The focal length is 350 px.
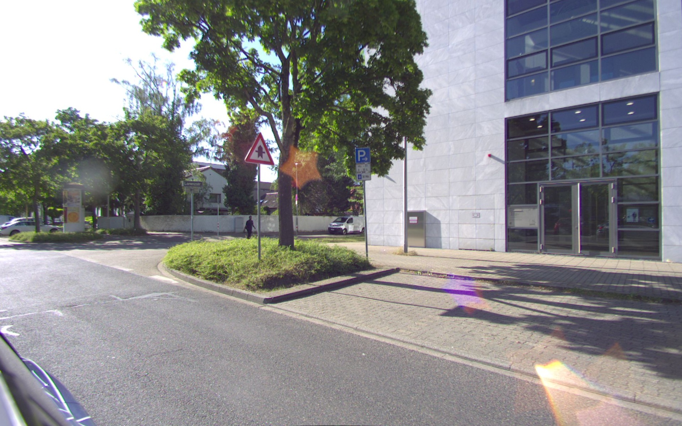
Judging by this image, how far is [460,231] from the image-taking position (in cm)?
1524

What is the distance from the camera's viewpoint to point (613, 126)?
12.0 metres

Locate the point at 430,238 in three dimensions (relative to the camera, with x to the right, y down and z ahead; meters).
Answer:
(4.30, 1.15, 16.14)

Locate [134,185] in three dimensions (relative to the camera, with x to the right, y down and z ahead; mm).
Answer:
(-14413, -1822, 25422)

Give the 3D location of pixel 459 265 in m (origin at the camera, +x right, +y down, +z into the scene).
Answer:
(3.54, 1.49, 10.11)

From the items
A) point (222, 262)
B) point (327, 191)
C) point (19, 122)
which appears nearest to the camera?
point (222, 262)

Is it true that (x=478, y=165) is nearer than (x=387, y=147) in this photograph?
No

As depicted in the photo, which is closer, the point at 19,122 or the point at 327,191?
the point at 19,122

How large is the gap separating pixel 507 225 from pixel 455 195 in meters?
2.43

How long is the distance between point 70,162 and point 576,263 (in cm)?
2808

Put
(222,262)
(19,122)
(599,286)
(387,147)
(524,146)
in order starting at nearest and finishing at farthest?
(599,286) < (222,262) < (387,147) < (524,146) < (19,122)

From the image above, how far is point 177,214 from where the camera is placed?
33.8 meters

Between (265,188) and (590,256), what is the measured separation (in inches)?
2711

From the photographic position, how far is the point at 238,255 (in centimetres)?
918

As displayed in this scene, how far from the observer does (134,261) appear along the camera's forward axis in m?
12.6

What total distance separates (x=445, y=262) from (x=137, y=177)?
78.5 ft

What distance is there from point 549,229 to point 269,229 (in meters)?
26.2

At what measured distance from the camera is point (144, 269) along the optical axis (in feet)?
34.1

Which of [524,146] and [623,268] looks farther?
[524,146]

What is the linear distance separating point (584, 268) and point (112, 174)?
84.9ft

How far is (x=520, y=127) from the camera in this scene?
64.2 feet

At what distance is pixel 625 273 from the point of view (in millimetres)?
8593

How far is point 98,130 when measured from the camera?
26782 mm
